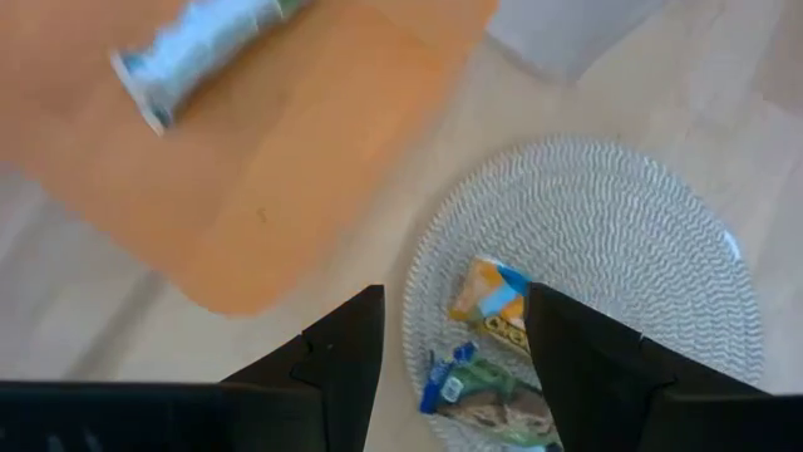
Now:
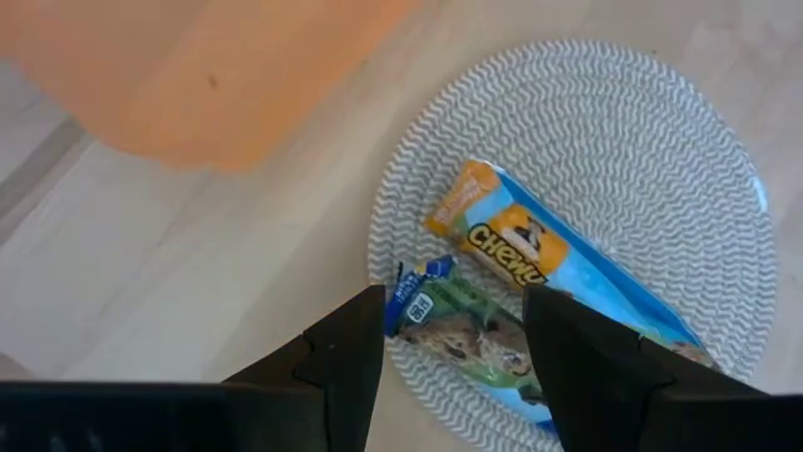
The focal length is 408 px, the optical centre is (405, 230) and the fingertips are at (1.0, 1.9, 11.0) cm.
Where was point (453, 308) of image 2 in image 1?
[479, 386]
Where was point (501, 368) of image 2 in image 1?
[526, 431]
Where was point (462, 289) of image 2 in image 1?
[484, 369]
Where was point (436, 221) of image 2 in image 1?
[456, 310]
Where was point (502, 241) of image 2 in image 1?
[512, 326]
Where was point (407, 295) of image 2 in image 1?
[440, 379]
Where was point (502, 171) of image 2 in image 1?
[504, 265]
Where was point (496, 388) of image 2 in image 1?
[525, 448]
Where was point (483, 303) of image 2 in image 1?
[504, 379]
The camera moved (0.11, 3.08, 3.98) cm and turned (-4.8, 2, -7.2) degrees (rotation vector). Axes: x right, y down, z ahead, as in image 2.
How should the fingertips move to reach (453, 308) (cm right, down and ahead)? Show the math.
Same point in image 1: (479, 386)
Lens distortion: small
Without the rotation = (479, 386) rotated by (4.8, -2, 7.2) degrees = (445, 354)
Disparity in y = 354 − 308 = 46 px
Pixels from centre = 354 − 230 = 124 px
Depth = (focal length × move down − pixels from centre × move ahead) ÷ disparity = (408 × 3.08 − 124 × 3.98) ÷ 46 = (1256.64 − 493.52) ÷ 46 = 763.12 ÷ 46 = 16.6 cm
Right of the camera = (x − centre x) × depth ÷ focal length = (453 − 405) × 16.6 ÷ 408 = 2.0 cm
Down from the camera = (y − centre y) × depth ÷ focal length = (308 − 230) × 16.6 ÷ 408 = 3.2 cm
Offset = (right, down, depth) − fingertips = (2.0, 3.2, 16.6) − (1.0, 1.9, 11.0) = (1.0, 1.3, 5.6) cm
Between the fingers? no
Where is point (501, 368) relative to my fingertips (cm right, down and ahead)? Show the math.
Same point in image 1: (526, 431)
Lens distortion: small
Without the rotation = (526, 431) rotated by (4.8, -2, 7.2) degrees = (484, 401)
Disparity in y = 401 − 368 = 33 px
Pixels from centre = 401 − 230 = 171 px
Depth = (focal length × move down − pixels from centre × move ahead) ÷ disparity = (408 × 3.08 − 171 × 3.98) ÷ 33 = (1256.64 − 680.58) ÷ 33 = 576.06 ÷ 33 = 17.5 cm
Right of the camera = (x − centre x) × depth ÷ focal length = (501 − 405) × 17.5 ÷ 408 = 4.1 cm
Down from the camera = (y − centre y) × depth ÷ focal length = (368 − 230) × 17.5 ÷ 408 = 5.9 cm
Offset = (right, down, depth) − fingertips = (4.1, 5.9, 17.5) − (1.0, 1.9, 11.0) = (3.1, 4.0, 6.5) cm
Between the fingers? no
